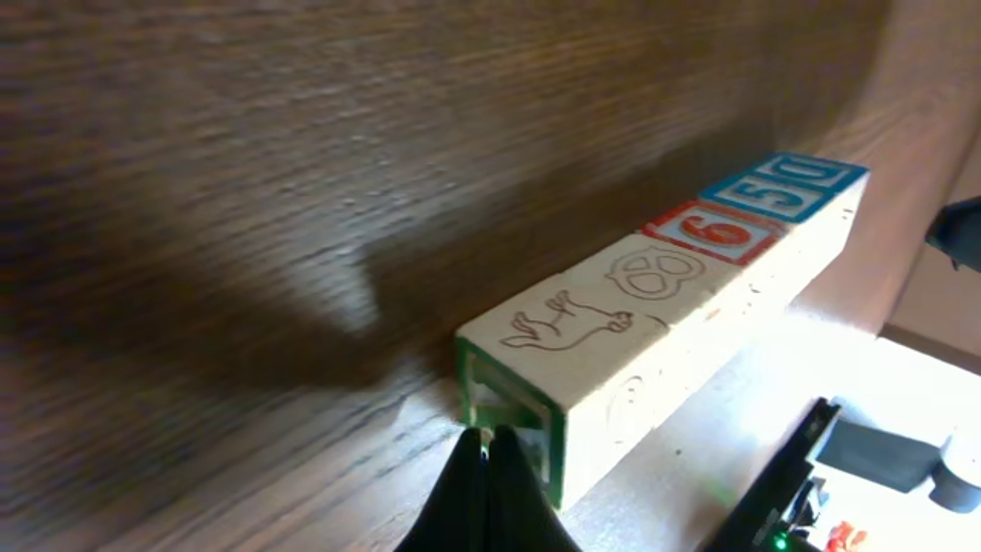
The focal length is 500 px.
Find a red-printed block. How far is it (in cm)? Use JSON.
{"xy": [710, 229], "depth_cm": 13.4}
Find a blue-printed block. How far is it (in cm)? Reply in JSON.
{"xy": [785, 189], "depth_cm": 15.4}
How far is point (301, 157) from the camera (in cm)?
6.8
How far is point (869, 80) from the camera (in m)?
0.23
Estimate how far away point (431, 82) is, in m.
0.08
